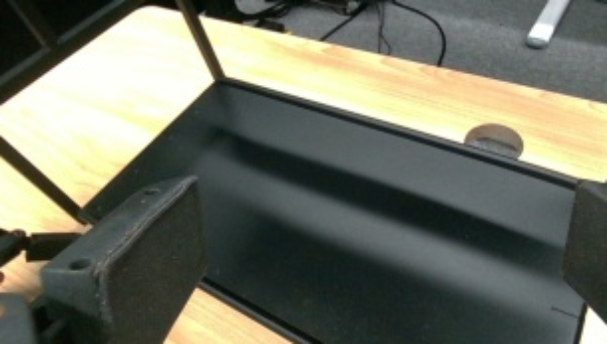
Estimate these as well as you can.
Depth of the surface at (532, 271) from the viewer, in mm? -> 250 millimetres.
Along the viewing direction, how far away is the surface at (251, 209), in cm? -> Somewhere near 32.6 centimetres.
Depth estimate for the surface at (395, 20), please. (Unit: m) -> 1.781 metres from the camera.
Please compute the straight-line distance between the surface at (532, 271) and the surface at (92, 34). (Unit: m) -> That's roughly 0.344 metres.
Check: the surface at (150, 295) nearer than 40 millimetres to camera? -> no
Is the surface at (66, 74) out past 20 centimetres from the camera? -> yes
